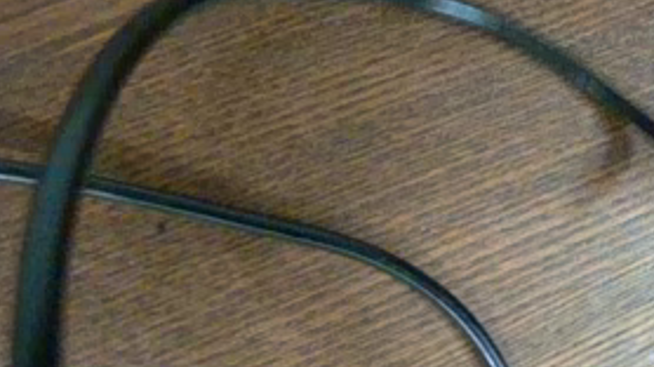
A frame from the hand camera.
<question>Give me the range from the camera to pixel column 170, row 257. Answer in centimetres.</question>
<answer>Around 13.1 centimetres</answer>
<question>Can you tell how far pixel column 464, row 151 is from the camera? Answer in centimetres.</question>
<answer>Around 13.6 centimetres</answer>
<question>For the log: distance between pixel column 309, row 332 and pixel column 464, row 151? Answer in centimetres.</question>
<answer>Around 4.2 centimetres</answer>
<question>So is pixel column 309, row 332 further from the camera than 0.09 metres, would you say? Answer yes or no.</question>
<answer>Yes</answer>
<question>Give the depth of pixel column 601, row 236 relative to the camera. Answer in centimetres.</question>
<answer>Around 13.9 centimetres</answer>
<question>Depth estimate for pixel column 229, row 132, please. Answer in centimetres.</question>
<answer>Around 13.1 centimetres</answer>
